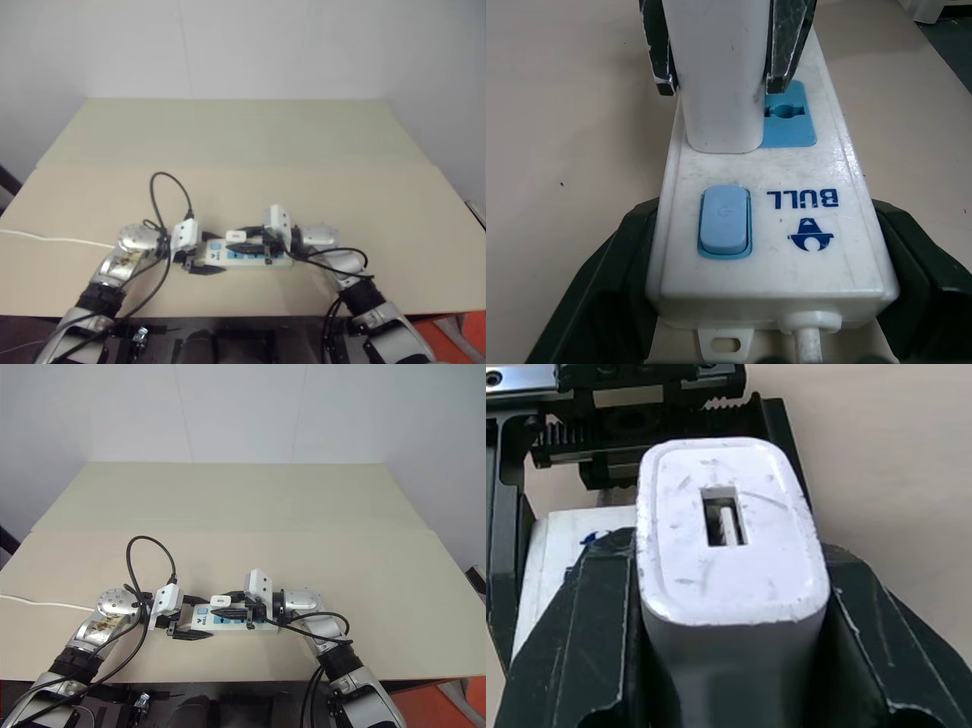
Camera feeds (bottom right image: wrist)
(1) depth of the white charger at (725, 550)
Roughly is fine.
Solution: 7 cm
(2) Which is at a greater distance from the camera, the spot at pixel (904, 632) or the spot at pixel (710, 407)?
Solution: the spot at pixel (710, 407)
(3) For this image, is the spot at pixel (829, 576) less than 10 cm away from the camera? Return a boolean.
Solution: true
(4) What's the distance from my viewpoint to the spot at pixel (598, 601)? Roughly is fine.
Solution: 7 cm
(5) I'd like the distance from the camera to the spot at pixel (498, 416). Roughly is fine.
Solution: 14 cm
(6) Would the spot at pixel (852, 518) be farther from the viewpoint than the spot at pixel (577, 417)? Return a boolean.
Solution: true
